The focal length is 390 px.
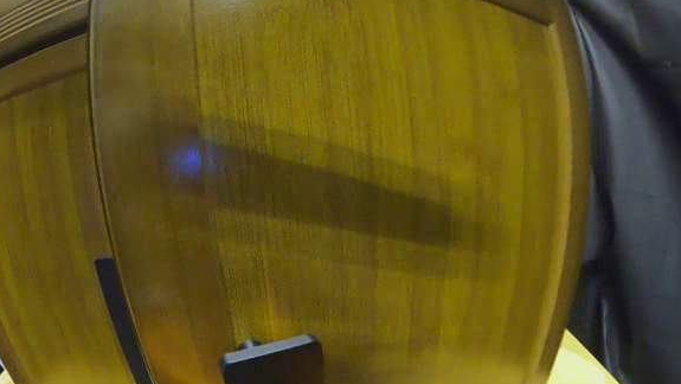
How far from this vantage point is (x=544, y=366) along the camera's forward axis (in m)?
0.220

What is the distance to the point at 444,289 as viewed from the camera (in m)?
0.176

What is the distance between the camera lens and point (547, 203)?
0.624ft

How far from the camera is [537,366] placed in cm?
21.6

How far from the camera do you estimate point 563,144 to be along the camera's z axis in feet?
0.615

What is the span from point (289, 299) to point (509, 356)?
155 mm

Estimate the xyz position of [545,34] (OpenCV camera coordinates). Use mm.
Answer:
(118, -108, 177)

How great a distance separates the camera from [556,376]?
0.464 m

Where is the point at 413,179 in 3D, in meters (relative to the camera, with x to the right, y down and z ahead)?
(0.035, -0.007, 0.178)

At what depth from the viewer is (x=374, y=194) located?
17.1 cm

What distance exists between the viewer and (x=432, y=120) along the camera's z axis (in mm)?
176

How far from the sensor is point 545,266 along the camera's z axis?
19.7cm

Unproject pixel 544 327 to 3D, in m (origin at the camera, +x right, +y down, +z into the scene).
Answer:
(0.138, 0.092, 0.208)
